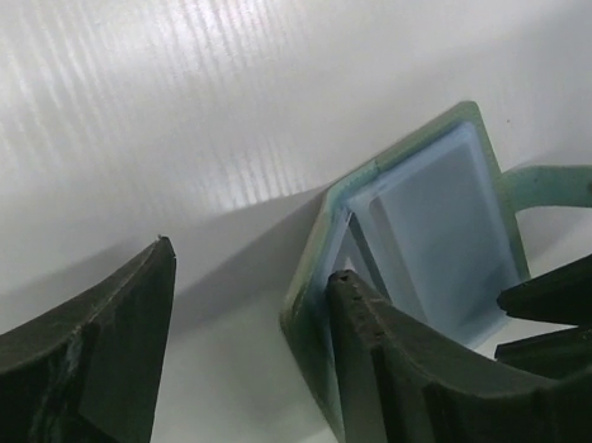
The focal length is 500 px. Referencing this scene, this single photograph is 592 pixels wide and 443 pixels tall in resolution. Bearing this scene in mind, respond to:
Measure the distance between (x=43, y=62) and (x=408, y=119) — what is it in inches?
5.40

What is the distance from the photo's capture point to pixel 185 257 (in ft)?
0.562

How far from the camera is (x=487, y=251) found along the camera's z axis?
8.90 inches

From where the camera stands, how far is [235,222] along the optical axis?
0.178 meters

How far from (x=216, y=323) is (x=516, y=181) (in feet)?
0.505

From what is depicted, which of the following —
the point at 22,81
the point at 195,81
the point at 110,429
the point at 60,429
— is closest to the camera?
the point at 60,429

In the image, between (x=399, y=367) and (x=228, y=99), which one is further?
(x=228, y=99)

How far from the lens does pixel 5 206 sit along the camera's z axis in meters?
0.142

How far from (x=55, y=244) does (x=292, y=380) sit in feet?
0.346

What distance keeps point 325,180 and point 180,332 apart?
0.078 meters

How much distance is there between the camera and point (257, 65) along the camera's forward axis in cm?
17.2

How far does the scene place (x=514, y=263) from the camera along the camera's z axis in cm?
23.6

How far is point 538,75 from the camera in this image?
23.8 cm

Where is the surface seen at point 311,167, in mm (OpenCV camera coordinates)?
(6, -20, 189)

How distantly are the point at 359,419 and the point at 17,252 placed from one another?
0.111 metres

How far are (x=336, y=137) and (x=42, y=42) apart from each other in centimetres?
10.5

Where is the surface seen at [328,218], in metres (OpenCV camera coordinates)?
(0.012, -0.001, 0.185)

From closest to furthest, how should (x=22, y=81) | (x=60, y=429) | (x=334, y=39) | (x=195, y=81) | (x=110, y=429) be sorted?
1. (x=60, y=429)
2. (x=110, y=429)
3. (x=22, y=81)
4. (x=195, y=81)
5. (x=334, y=39)

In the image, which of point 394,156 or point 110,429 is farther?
point 394,156

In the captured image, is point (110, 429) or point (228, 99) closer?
point (110, 429)

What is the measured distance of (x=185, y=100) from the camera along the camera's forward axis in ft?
0.533

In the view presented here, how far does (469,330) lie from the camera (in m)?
0.227

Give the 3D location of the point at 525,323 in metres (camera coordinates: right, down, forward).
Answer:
(0.119, 0.053, 0.262)
